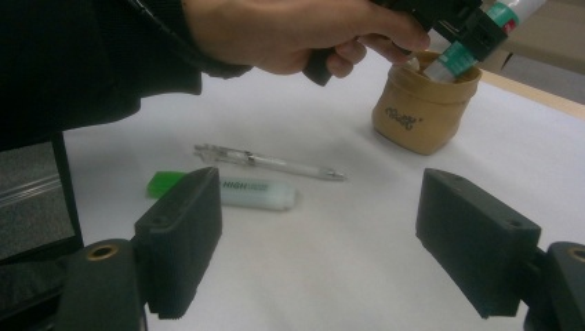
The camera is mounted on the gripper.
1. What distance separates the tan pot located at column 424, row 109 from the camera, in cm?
I'd say 26.6 cm.
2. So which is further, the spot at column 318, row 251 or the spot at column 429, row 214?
The spot at column 318, row 251 is the more distant one.
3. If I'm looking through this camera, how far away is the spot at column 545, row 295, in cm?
Somewhere near 6.0 cm.
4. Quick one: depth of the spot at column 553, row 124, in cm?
The camera is 34.0 cm from the spot at column 553, row 124.
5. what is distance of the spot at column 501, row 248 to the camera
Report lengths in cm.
I'd estimate 6.7 cm.
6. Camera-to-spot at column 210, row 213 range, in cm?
It's roughly 9.0 cm from the lens.
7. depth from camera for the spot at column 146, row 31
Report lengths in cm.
Its depth is about 19.3 cm.
